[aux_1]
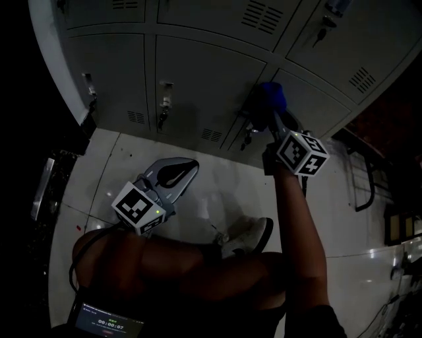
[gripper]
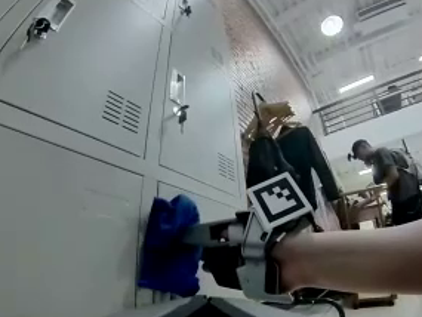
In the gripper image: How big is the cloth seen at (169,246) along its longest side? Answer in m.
Approx. 0.141 meters
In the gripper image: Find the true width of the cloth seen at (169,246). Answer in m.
Approx. 0.082 meters
